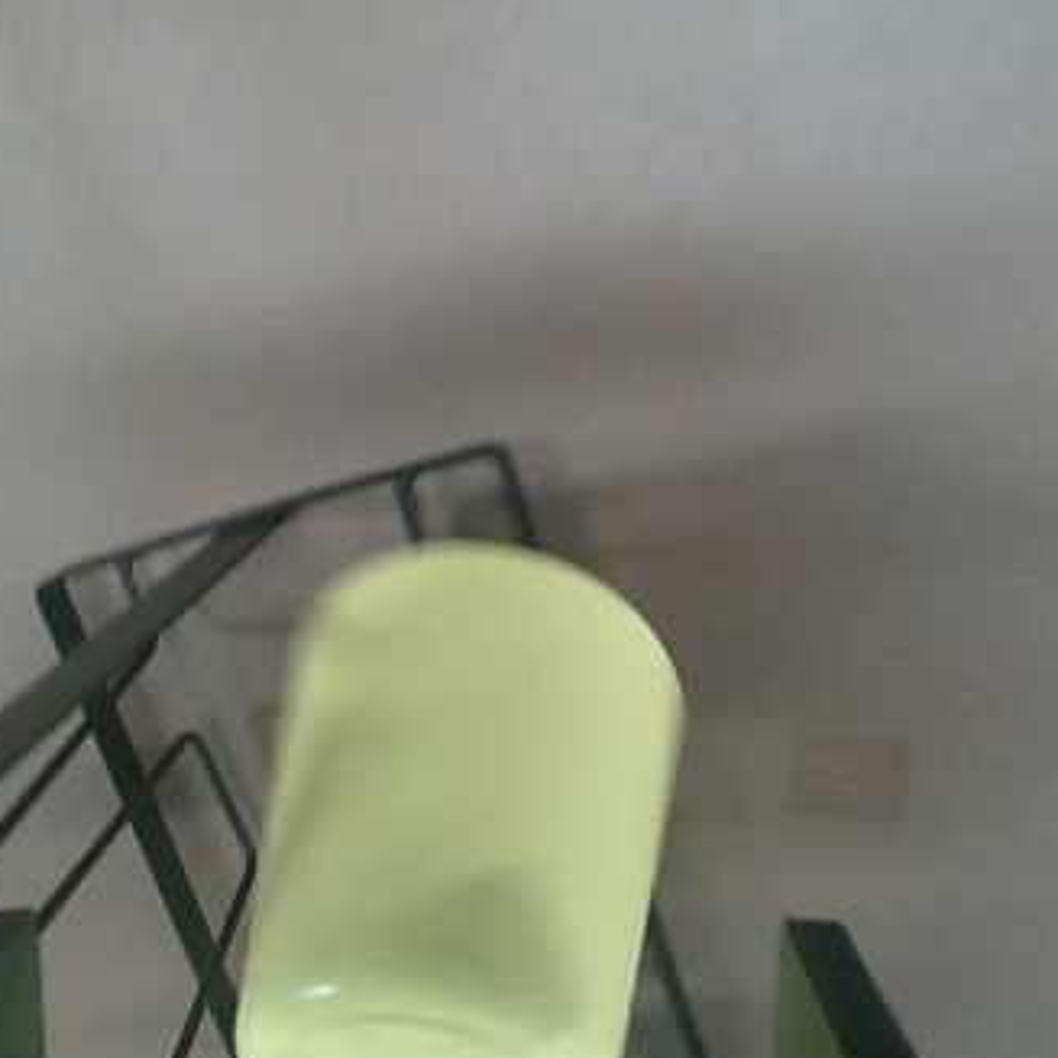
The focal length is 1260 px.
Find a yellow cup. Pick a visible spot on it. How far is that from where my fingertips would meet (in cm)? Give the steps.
Where the fingertips would meet: pixel (420, 946), depth ≈ 16.4 cm
Yellow cup: pixel (483, 703), depth ≈ 20.3 cm
Ahead = object depth - fingertip depth = 20.3 - 16.4 = 3.9 cm
Right of the fingertips ≈ 0.8 cm
Down from the fingertips ≈ -2.5 cm
Distance = sqrt(ahead^2 + right^2 + down^2) = sqrt(3.9^2 + 0.8^2 + (-2.5)^2) = 4.7 cm
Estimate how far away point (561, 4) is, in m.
0.284
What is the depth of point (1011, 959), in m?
0.328
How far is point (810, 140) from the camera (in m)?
0.284
